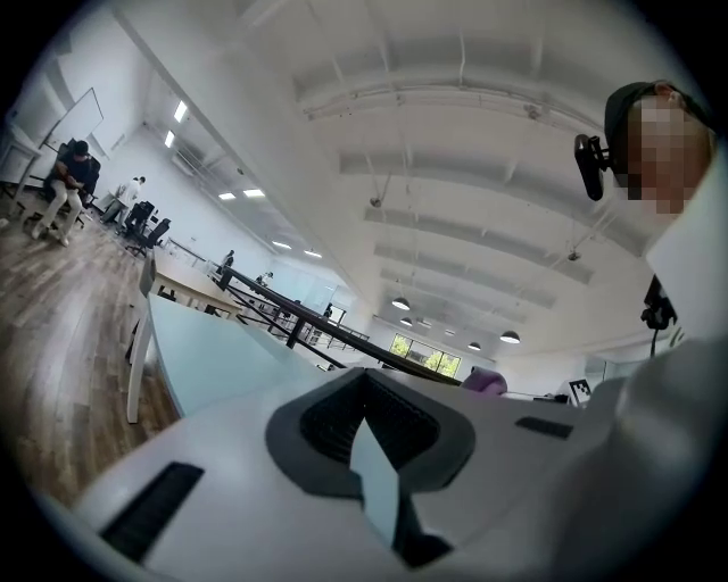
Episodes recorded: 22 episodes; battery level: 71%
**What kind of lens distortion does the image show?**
Wide-angle fisheye distortion

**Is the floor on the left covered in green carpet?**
No, it looks like wood

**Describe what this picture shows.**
A tilted fisheye view of a bright, white-walled workspace with a wood-look floor, tables, a dark railing, hanging lamps and several people, including one close by on the right wearing a dark cap.

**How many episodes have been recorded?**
22 episodes

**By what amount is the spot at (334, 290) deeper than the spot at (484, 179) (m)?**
About 4.03m

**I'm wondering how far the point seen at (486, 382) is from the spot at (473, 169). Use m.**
About 3.10m

